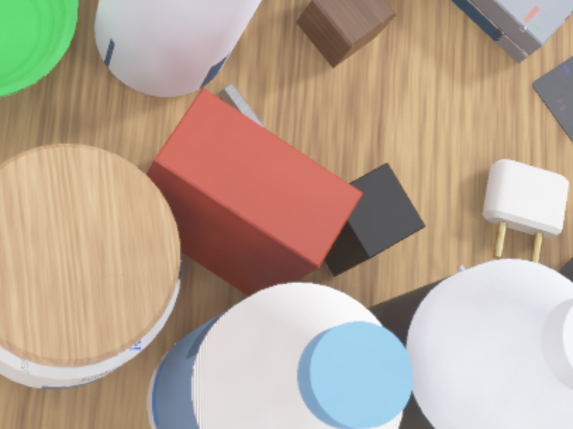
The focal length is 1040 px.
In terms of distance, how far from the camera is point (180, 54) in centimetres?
43.3

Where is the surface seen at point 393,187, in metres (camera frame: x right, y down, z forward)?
(0.046, -0.012, 0.458)

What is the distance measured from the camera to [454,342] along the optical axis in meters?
0.35

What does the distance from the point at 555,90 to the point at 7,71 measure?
0.910 feet

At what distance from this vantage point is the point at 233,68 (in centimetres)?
50.4

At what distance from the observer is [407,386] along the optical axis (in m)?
0.30

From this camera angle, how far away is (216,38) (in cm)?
42.4

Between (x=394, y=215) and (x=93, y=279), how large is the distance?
14.7 centimetres

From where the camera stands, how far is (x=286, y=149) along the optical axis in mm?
398

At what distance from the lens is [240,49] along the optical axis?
507mm

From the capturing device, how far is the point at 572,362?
31.5cm

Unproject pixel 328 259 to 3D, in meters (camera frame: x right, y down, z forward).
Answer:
(0.019, 0.021, 0.489)

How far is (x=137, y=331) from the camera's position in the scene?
36.9 cm

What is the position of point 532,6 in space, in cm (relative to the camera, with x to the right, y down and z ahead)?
(12.1, -10.3, 52.5)
